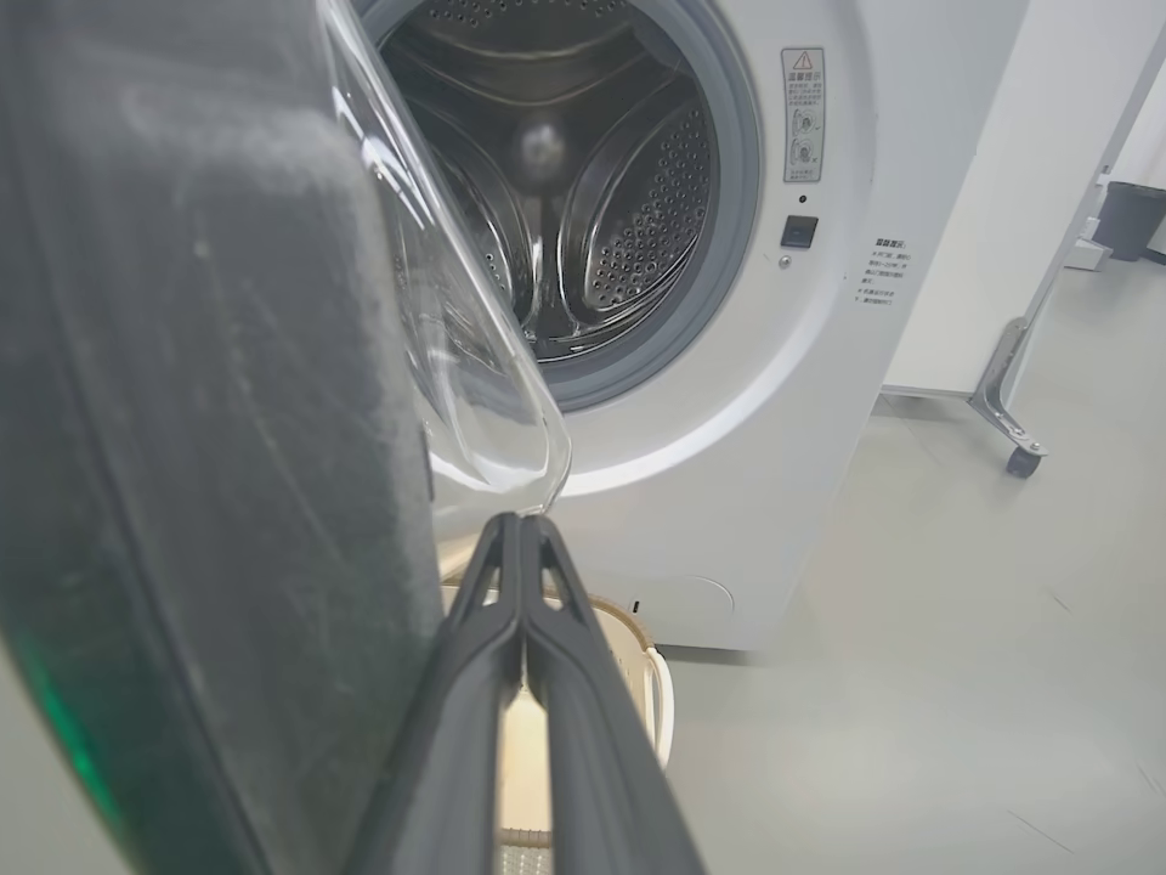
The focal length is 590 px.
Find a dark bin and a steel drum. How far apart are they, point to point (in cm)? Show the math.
Dark bin: at (1135, 219), depth ≈ 227.7 cm
Steel drum: at (583, 181), depth ≈ 66.6 cm
Gap in the image plane ≈ 259.0 cm
Depth gap = 227.7 - 66.6 = 161.1 cm
Distance = sqrt(gap in the image plane^2 + depth gap^2) = sqrt(259.0^2 + 161.1^2) = 305.0 cm
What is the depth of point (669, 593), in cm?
60.7
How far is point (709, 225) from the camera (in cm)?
42.2
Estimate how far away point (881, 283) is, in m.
0.417
